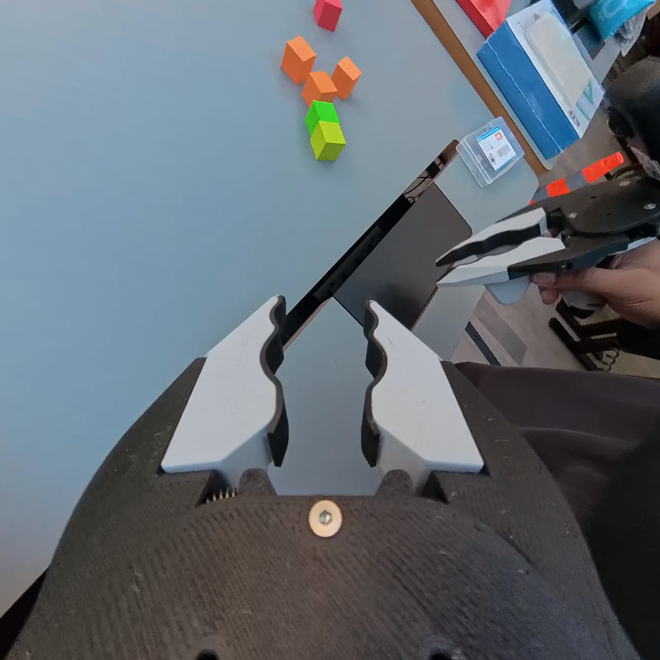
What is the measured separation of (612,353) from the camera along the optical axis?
2.062 metres

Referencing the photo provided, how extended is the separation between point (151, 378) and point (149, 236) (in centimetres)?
11.3

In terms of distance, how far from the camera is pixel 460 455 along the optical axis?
0.213ft

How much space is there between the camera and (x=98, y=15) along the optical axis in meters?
0.241

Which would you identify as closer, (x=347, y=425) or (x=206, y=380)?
(x=206, y=380)

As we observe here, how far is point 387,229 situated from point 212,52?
0.841 feet

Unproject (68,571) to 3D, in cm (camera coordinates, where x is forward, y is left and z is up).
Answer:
(4.7, 4.4, -4.1)

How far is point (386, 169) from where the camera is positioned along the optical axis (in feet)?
1.181

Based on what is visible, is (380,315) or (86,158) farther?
(86,158)

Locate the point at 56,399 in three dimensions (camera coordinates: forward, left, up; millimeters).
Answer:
(178, 176, -45)

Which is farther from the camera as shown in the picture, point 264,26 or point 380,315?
point 264,26

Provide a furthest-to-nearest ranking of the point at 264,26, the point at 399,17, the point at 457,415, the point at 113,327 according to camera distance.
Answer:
the point at 399,17 > the point at 264,26 > the point at 113,327 > the point at 457,415

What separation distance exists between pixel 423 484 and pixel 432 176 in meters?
0.471

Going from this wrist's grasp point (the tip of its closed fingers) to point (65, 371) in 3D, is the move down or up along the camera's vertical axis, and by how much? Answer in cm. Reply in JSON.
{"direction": "down", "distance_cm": 4.2}

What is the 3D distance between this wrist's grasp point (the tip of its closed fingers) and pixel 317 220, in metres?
0.177

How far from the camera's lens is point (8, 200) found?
189mm

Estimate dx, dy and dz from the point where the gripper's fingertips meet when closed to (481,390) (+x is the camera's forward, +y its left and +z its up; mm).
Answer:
(159, -171, -82)

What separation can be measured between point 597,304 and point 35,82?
1.662 feet

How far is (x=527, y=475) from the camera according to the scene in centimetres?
6.1

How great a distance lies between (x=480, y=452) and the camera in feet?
0.215

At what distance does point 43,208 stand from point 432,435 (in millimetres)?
284

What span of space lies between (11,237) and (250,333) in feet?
0.687

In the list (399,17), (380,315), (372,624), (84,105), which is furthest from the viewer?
(399,17)

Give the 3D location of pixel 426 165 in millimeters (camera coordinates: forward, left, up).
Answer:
(396, -137, 235)

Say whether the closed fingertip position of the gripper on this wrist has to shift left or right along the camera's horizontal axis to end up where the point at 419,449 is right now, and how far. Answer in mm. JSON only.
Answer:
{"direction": "right", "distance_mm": 21}

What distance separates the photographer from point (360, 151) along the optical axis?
1.133 feet

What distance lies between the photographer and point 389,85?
399 mm
